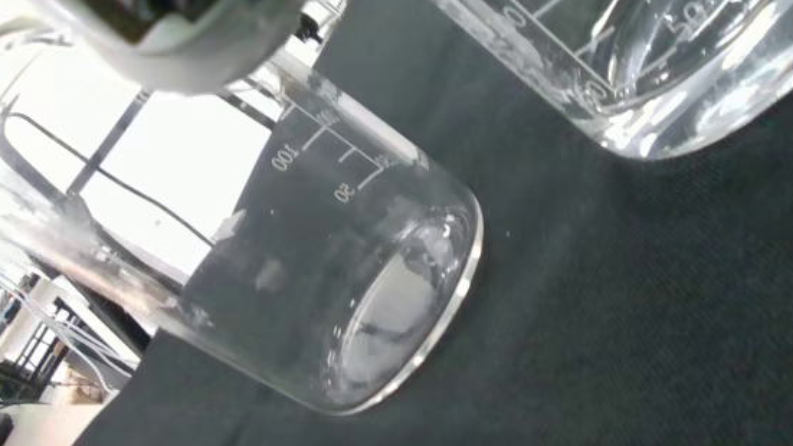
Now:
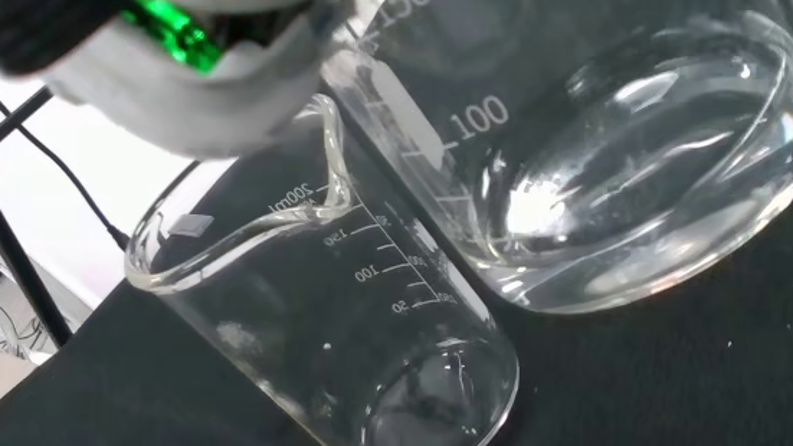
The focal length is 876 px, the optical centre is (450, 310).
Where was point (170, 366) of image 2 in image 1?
[192, 361]
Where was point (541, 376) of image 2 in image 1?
[509, 226]
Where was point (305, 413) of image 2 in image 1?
[199, 332]
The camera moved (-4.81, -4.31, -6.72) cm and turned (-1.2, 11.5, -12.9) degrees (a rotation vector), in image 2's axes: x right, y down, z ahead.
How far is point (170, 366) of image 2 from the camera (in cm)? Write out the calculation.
Same point in image 1: (192, 361)
Lens distortion: small
Corrected for the turn = (192, 361) rotated by (1.2, -11.5, 12.9) degrees = (-16, 261)
Disparity in x = -16 - 170 = -186 px
Pixels from centre = -16 - 450 = -466 px
Depth = (focal length × move right - pixels from centre × move ahead) / disparity = (876 × (-4.81) - (-466) × (-6.72)) / (-186) = (-4213.56 - 3131.52) / (-186) = -7345.08 / (-186) = 39.5 cm
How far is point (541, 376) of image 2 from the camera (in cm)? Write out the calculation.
Same point in image 1: (509, 226)
Lens distortion: small
Corrected for the turn = (509, 226) rotated by (1.2, -11.5, 12.9) degrees = (353, 203)
Disparity in x = 353 - 541 = -188 px
Pixels from centre = 353 - 450 = -97 px
Depth = (focal length × move right - pixels from centre × move ahead) / disparity = (876 × (-4.81) - (-97) × (-6.72)) / (-188) = (-4213.56 - 651.84) / (-188) = -4865.4 / (-188) = 25.9 cm
